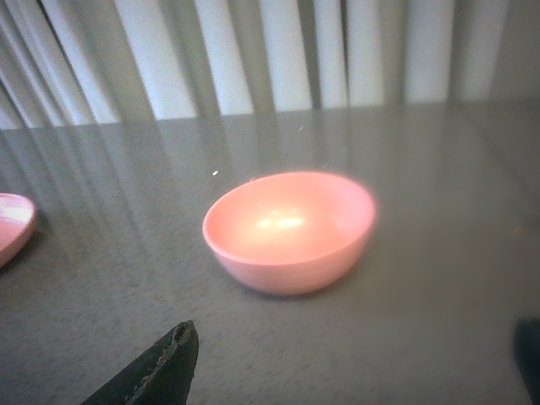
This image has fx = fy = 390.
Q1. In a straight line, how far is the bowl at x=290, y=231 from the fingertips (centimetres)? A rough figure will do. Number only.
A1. 28

